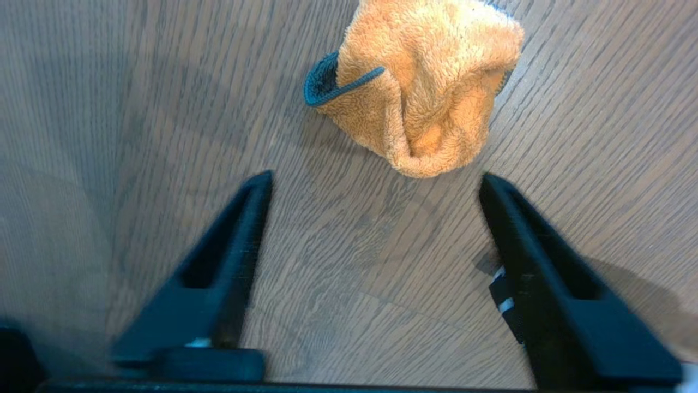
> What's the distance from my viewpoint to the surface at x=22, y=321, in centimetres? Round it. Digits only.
44
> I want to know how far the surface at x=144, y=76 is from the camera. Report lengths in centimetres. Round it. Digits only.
28
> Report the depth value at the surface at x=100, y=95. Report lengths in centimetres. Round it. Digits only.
29
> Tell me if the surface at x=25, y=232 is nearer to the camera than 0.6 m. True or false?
true
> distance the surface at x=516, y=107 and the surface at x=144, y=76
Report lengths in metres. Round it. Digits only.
0.29
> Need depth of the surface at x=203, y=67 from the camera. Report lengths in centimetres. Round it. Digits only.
27
